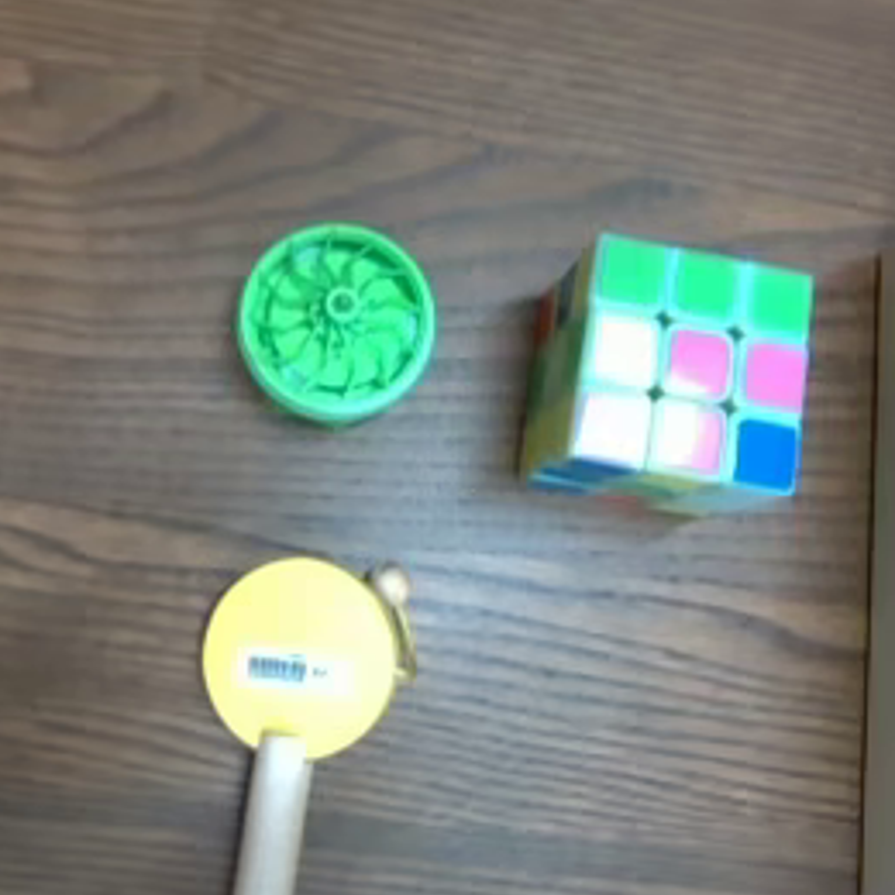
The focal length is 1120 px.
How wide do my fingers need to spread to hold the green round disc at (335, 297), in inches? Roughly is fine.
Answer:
2 inches
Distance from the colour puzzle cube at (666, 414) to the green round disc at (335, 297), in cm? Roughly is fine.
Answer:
9 centimetres
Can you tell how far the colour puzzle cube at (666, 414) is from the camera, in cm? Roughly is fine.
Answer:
26 centimetres
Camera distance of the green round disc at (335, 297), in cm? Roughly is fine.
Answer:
29 centimetres
